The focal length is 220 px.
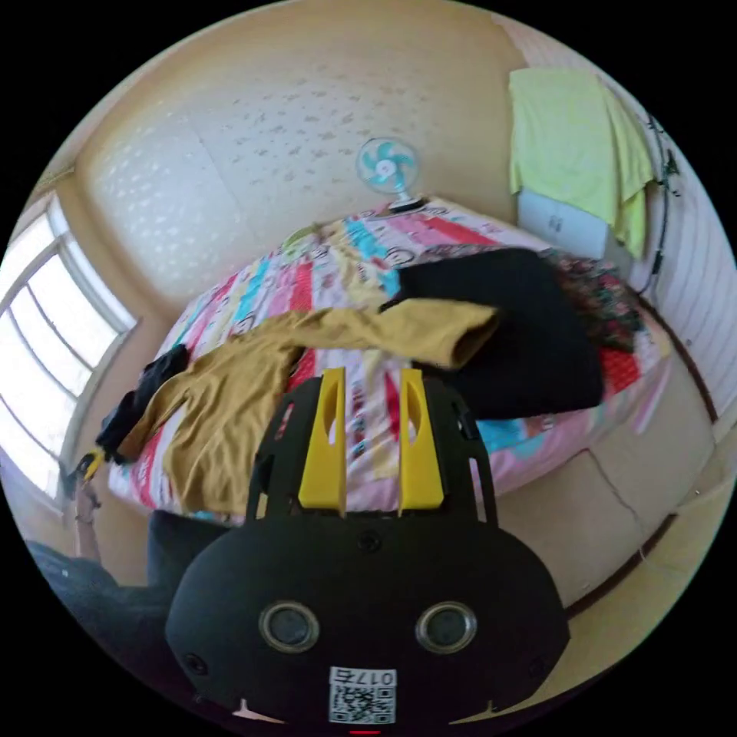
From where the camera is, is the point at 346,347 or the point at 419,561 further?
the point at 346,347

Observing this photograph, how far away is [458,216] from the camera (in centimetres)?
81.5

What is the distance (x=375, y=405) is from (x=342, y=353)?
0.539 feet

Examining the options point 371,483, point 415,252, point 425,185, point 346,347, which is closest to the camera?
point 371,483

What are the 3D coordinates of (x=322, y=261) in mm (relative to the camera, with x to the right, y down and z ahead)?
(-201, -527, 912)

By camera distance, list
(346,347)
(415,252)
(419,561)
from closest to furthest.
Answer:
(419,561) → (346,347) → (415,252)

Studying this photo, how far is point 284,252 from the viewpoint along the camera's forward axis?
117.8cm

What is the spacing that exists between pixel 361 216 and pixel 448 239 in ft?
2.722

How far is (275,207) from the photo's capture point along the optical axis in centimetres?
115.4

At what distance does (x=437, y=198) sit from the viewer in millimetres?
1071

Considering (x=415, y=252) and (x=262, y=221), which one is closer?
(x=415, y=252)

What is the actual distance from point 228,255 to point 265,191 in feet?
1.859

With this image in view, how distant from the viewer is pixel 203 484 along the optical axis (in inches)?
15.75

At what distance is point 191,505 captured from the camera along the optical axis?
1.277 ft

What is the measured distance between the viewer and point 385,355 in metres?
0.448

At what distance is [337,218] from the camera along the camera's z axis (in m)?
1.291

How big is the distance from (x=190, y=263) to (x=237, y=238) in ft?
1.629

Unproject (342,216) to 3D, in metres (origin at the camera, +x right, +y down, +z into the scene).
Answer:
(-0.166, -1.121, 1.288)

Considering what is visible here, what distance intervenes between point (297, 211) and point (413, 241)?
3.260 ft

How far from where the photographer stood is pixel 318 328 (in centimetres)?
56.5

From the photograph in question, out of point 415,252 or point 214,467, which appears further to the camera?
point 415,252

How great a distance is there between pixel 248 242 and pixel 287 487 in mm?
1816

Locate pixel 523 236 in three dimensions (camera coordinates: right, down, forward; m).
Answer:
(0.565, -0.496, 0.557)
